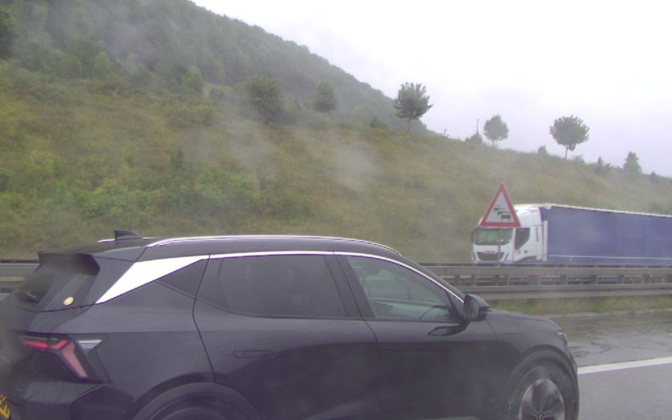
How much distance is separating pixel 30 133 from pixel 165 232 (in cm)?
1465

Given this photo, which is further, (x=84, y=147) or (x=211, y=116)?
(x=211, y=116)

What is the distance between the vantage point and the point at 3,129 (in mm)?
41899

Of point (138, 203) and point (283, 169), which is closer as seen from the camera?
point (138, 203)

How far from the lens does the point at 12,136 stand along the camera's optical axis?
41.6 meters

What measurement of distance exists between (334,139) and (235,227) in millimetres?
30408

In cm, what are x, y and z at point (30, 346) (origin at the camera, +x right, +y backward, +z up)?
(-132, -269, -56)

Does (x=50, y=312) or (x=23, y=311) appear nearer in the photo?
(x=50, y=312)

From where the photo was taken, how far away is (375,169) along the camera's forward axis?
62042 mm

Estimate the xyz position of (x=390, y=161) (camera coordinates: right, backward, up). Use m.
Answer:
(5.11, -68.95, 4.64)

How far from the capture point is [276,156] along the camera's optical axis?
2259 inches

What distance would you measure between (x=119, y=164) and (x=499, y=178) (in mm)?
29583

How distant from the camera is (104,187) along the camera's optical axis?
3770 cm

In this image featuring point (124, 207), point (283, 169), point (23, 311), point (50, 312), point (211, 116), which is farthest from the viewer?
point (211, 116)

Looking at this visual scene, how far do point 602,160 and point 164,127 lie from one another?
143ft

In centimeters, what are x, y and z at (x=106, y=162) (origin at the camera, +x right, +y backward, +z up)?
(-1465, -4097, 302)

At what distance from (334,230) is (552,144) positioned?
2938 centimetres

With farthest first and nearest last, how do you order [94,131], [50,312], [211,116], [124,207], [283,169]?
[211,116], [283,169], [94,131], [124,207], [50,312]

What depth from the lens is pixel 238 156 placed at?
54.5m

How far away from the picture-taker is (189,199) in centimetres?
3931

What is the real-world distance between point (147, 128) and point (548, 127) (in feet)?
137

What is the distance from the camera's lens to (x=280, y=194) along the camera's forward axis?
4560 cm

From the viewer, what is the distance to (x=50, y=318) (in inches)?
115
